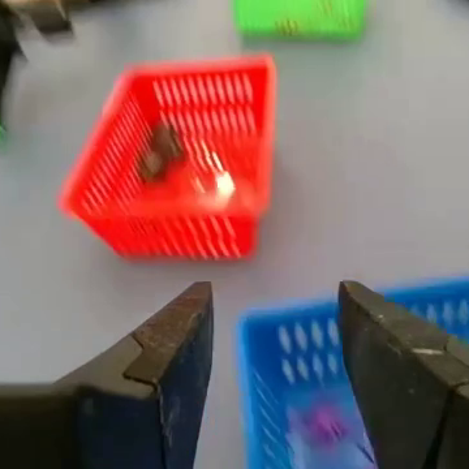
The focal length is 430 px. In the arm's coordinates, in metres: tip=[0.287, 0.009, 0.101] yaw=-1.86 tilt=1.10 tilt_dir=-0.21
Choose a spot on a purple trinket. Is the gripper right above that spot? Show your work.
Purple trinket: at (321, 421)
Where the gripper would land: (292, 438)
Gap right in the image ≈ 0.014 m
Gap up in the image ≈ 0.007 m
Image right, in the arm's axes = (cos(yaw), sin(yaw)) = (cos(-1.86), sin(-1.86)) = (-0.285, -0.958)
Image up, in the arm's axes = (-sin(yaw), cos(yaw)) = (0.958, -0.285)
Move = gap right * image right + gap up * image up = 0.014 * (-0.285, -0.958) + 0.007 * (0.958, -0.285) = (0.003, -0.015) m
Target = tip + move = (0.287, 0.009) + (0.003, -0.015) = (0.290, -0.006) m
Distance to move = sqrt(0.003^2 + (-0.015)^2) = 0.015 m
Lined up (within 0.02 m)? 0.015 < 0.02, so yes
